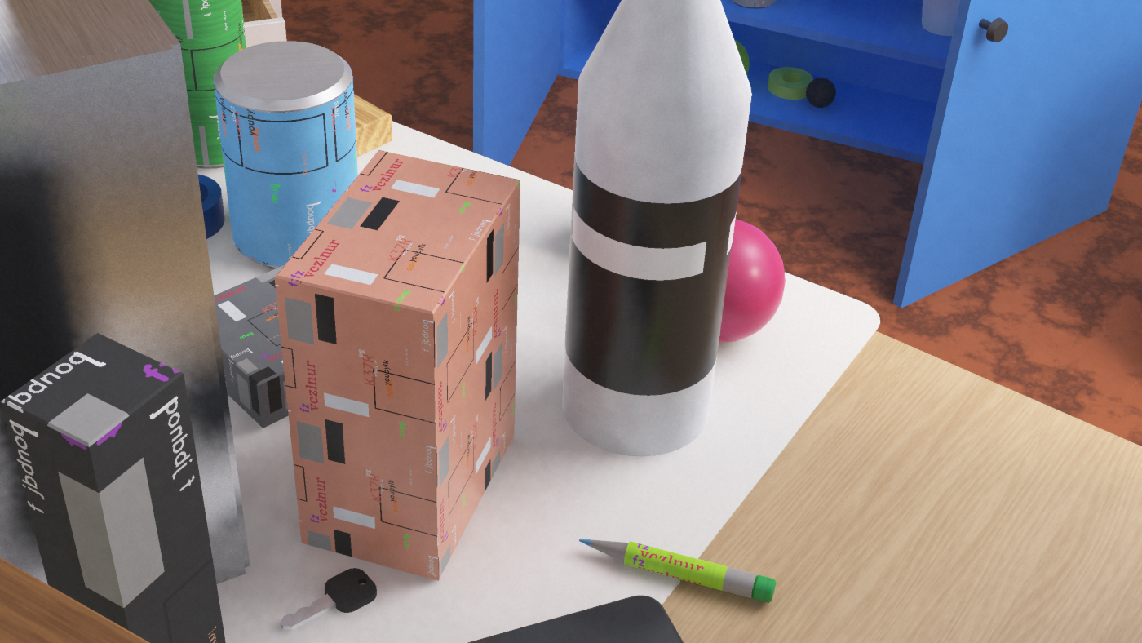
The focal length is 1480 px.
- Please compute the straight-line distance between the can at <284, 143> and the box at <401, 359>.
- That's roughly 24 centimeters.
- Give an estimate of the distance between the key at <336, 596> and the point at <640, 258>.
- The distance is about 20 centimeters.
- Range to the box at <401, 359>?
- I'd estimate 59 centimeters.
